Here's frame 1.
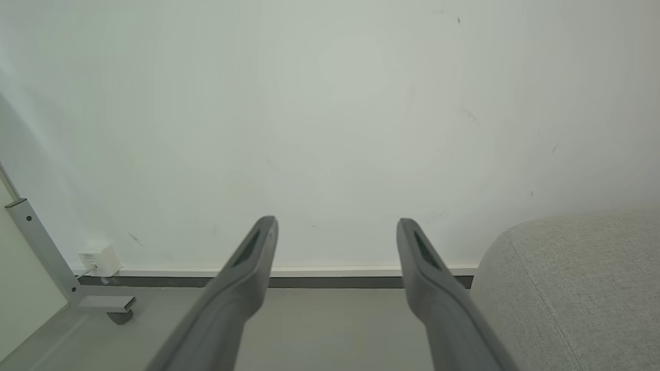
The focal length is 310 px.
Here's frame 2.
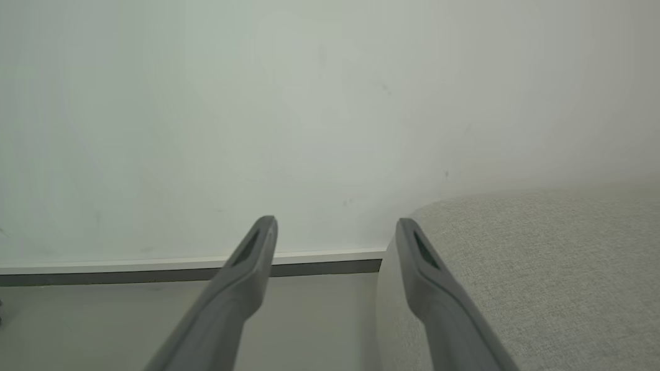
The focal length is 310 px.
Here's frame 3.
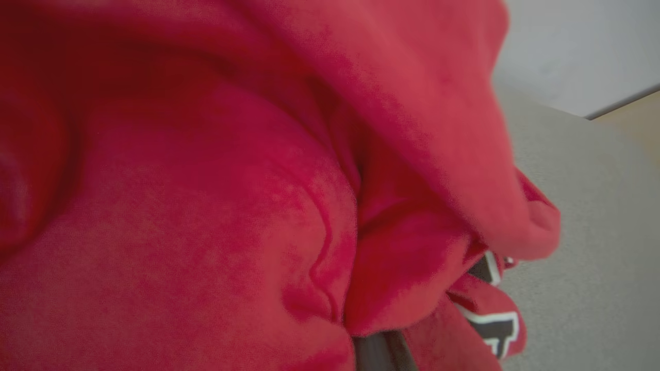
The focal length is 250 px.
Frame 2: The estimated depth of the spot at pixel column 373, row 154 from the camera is 23.5 inches.
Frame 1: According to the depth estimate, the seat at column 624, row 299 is 9.6 inches from the camera.
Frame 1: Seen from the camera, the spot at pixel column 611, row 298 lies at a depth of 9.8 inches.
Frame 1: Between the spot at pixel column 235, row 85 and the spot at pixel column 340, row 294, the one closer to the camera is the spot at pixel column 235, row 85.
